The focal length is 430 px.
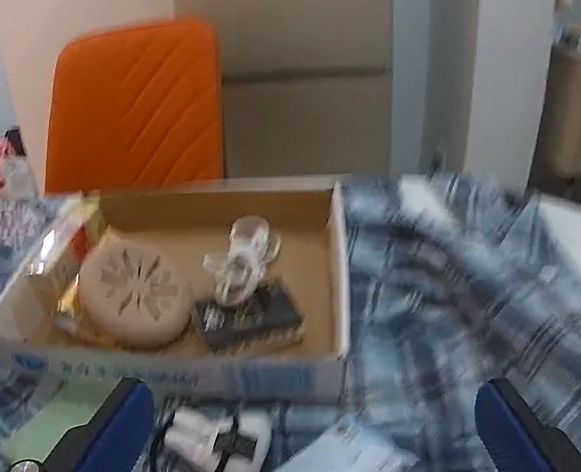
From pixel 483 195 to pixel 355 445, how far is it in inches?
11.65

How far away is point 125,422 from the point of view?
3.57 inches

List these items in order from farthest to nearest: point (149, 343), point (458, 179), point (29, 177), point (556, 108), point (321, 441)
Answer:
point (29, 177) > point (556, 108) > point (458, 179) > point (149, 343) > point (321, 441)

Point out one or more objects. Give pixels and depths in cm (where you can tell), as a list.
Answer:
- blue plaid cloth (456, 336): 25.8 cm
- black band (237, 447)
- open cardboard box (176, 371): 21.9 cm
- folded green cloth (50, 424): 20.6 cm

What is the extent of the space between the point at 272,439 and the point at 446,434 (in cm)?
9.1

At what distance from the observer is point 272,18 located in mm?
912

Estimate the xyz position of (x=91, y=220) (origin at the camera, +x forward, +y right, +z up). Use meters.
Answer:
(0.306, -0.153, 0.013)

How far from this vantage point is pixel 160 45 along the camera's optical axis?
590mm

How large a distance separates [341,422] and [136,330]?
0.138 metres

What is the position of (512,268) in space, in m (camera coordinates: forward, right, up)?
(0.275, 0.157, -0.022)

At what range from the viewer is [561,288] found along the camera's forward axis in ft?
0.835

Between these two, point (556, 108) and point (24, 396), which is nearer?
point (24, 396)

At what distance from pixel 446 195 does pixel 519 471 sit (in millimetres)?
371

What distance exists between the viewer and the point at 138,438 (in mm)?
96

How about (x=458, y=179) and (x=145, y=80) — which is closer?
(x=458, y=179)

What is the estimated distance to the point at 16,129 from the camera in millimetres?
2578

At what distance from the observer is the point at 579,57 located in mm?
958

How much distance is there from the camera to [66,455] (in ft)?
0.232
